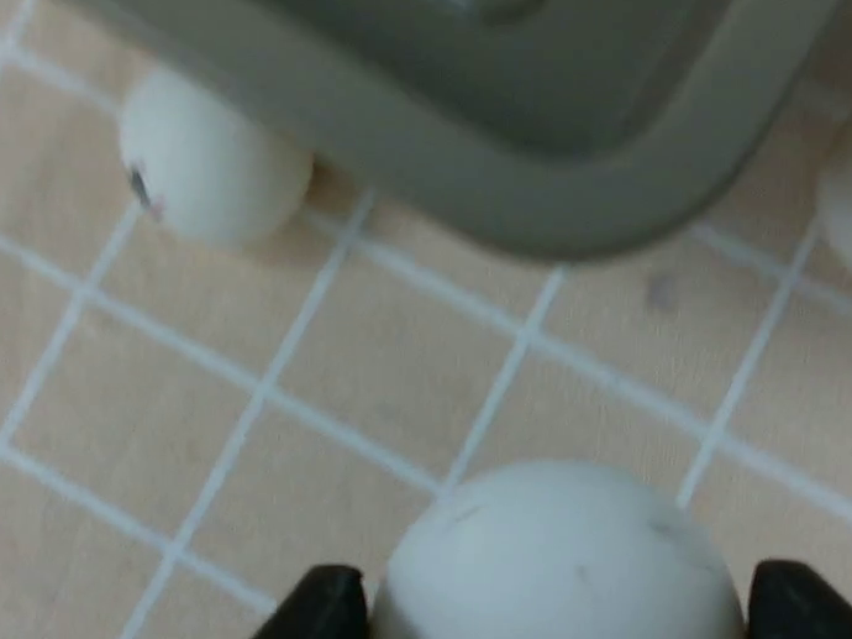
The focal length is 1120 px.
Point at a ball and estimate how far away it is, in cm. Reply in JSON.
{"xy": [222, 177], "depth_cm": 23.0}
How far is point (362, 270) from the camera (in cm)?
26.1
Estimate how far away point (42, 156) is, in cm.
26.7
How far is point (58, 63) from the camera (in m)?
0.270
